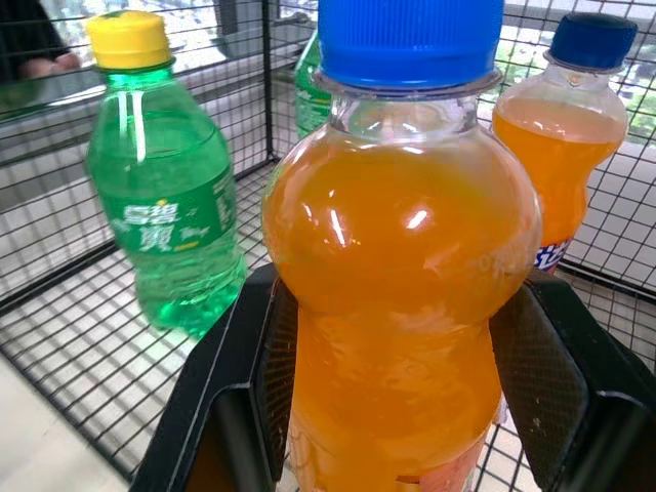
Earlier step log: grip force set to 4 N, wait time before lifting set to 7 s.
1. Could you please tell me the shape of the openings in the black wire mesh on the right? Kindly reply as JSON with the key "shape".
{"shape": "square"}
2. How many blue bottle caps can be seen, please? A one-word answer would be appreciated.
Two
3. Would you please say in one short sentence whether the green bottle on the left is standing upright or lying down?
The green bottle is standing upright.
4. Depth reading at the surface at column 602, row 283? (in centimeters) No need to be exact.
Its depth is about 29 cm.
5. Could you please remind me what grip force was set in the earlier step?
4 N
